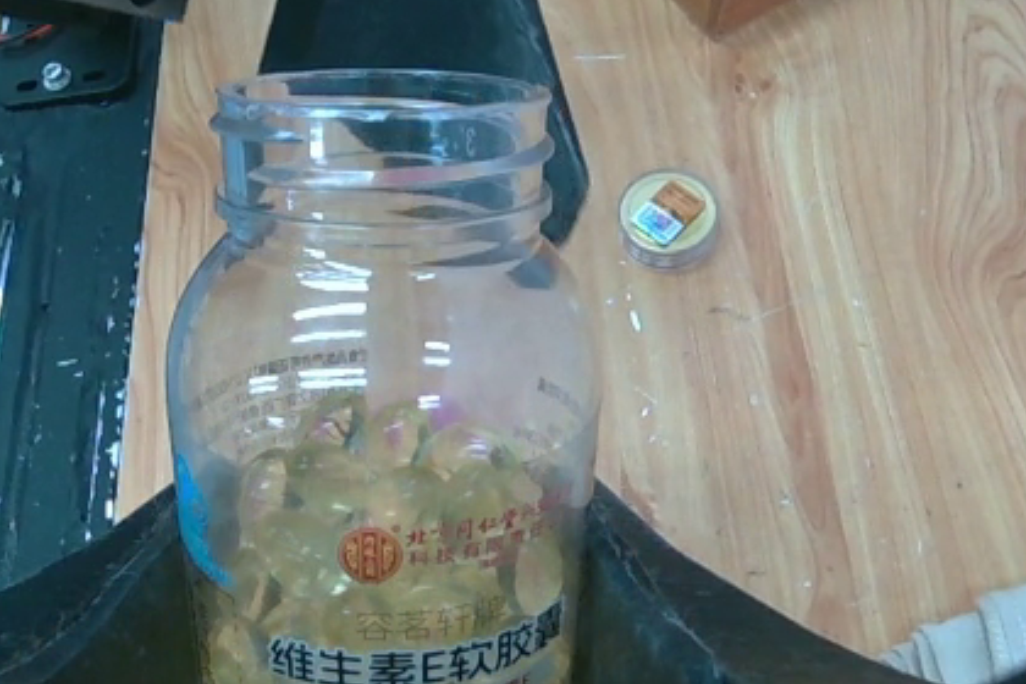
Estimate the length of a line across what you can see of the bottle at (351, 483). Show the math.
Actual size ≈ 4.5 cm
Endpoints: (179, 483), (592, 483)
Apparent size = 592 - 179 = 413 px
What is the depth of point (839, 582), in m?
0.324
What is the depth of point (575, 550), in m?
0.118
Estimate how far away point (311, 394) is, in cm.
9.0
